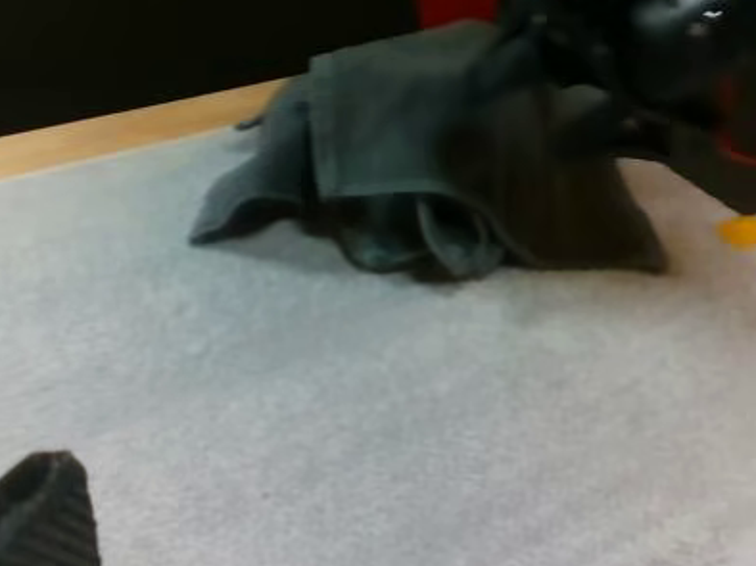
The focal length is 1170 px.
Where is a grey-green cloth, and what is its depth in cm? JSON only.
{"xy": [432, 173], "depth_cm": 69.5}
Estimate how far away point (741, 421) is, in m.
0.653
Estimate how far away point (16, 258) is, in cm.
70.8
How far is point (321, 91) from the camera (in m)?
0.733
